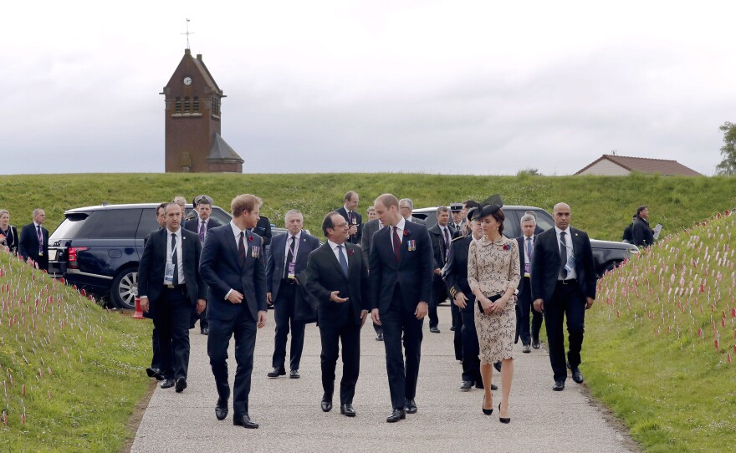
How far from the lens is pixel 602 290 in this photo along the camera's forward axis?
15438mm

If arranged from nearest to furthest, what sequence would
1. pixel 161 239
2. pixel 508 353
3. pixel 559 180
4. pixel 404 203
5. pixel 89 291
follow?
pixel 508 353 < pixel 161 239 < pixel 404 203 < pixel 89 291 < pixel 559 180

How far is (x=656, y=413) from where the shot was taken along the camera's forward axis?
26.8ft

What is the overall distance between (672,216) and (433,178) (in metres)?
10.7

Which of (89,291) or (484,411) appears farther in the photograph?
(89,291)

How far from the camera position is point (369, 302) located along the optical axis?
831 centimetres

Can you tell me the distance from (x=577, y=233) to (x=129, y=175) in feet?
120

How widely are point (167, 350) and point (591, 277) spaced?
4503mm

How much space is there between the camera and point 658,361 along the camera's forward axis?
1050cm

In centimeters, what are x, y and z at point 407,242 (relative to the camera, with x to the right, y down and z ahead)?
(35, 14, 821)

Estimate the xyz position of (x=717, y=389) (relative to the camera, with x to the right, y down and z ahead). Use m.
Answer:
(3.31, 1.54, 8.88)

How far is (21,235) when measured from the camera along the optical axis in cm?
1789

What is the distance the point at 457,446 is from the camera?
7.03m

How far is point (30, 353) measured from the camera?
10.1 m

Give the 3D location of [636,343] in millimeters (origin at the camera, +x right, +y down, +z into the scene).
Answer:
(3329, 1460, 11656)

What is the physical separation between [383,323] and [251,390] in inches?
82.1

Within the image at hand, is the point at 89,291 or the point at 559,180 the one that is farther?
the point at 559,180

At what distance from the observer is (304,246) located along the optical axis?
1072 cm

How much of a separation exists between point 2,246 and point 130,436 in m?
10.6

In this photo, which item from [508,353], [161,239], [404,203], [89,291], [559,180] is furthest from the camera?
[559,180]

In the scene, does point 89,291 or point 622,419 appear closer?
point 622,419

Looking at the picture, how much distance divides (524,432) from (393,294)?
1611 millimetres

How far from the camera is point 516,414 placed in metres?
8.27
